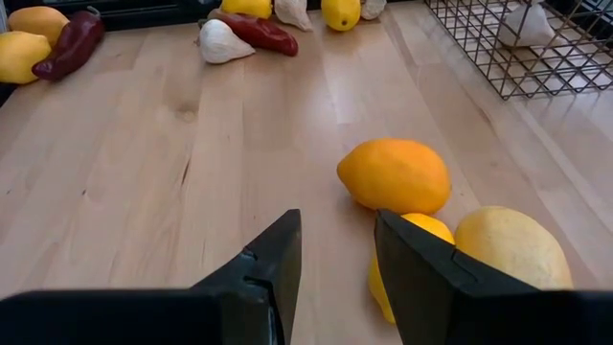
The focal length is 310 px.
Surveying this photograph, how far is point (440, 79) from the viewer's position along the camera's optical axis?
1.128 ft

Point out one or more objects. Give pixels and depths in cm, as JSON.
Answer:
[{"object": "larger pale yellow fruit", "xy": [512, 247], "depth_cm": 16.7}, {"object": "whitish bulb", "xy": [220, 41], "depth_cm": 36.4}, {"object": "dark red pepper", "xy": [256, 31], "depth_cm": 38.3}, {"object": "orange fruit", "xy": [395, 175], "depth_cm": 20.7}]

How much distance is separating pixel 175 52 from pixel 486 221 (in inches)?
15.89

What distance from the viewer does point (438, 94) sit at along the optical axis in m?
0.327

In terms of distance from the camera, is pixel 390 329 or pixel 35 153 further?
pixel 35 153

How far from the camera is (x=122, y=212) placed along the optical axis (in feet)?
0.833

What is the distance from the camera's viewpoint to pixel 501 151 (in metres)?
0.273

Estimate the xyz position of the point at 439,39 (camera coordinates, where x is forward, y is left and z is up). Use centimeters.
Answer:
(39.3, -17.0, 16.8)

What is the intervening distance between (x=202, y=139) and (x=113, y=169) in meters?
0.084

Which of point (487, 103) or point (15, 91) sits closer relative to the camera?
point (487, 103)

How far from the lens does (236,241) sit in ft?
0.763

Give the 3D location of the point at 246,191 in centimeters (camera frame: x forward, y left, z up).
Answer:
(26.1, 5.0, -1.6)

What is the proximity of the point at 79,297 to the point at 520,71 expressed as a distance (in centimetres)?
42.6

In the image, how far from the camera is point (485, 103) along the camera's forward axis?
0.315 meters

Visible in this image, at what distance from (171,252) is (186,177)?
70 millimetres

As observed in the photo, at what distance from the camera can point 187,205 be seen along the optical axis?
0.836 ft

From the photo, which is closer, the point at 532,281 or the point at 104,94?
the point at 532,281

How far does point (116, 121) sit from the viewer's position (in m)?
0.325
